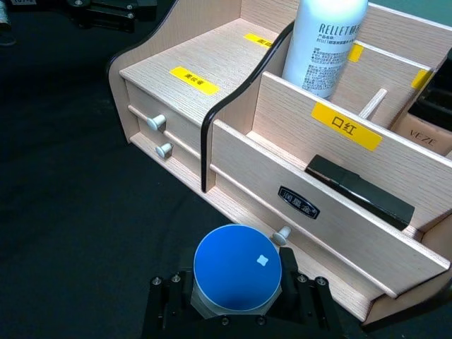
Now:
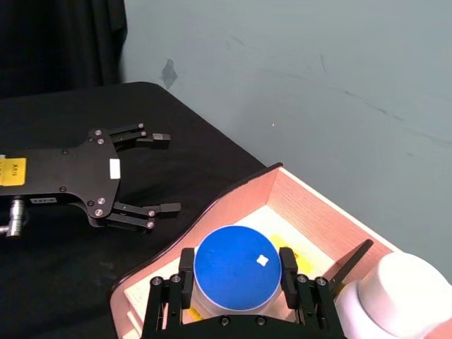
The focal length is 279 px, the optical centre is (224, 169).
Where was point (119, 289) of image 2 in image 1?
[113, 69]
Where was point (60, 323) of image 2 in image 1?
[73, 138]
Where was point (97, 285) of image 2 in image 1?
[98, 114]
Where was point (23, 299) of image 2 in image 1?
[36, 128]
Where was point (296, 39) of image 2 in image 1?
out of view
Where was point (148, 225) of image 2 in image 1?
[129, 16]
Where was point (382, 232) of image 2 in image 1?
hidden
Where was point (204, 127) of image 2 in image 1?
out of view
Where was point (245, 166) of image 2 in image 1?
hidden
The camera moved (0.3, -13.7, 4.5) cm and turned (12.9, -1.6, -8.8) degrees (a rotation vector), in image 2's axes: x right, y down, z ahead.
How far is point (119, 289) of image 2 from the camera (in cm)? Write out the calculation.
Same point in image 1: (113, 69)
Lens distortion: small
Corrected for the turn = (113, 69) rotated by (-12.9, 1.6, 8.8) degrees = (139, 122)
Shift in y = 122 − 289 = -167 px
Pixels from centre = 122 − 169 = -47 px
Depth = (focal length × move down − pixels from centre × move ahead) ÷ shift = (279 × (-13.7) − (-47) × 4.5) ÷ (-167) = (-3822.3 − (-211.5)) ÷ (-167) = -3610.8 ÷ (-167) = 21.6 cm
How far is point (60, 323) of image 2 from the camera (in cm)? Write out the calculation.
Same point in image 1: (73, 138)
Lens distortion: small
Corrected for the turn = (73, 138) rotated by (-12.9, 1.6, 8.8) degrees = (86, 179)
Shift in y = 179 − 323 = -144 px
Pixels from centre = 179 − 169 = 10 px
Depth = (focal length × move down − pixels from centre × move ahead) ÷ shift = (279 × (-13.7) − 10 × 4.5) ÷ (-144) = (-3822.3 − 45) ÷ (-144) = -3867.3 ÷ (-144) = 26.9 cm
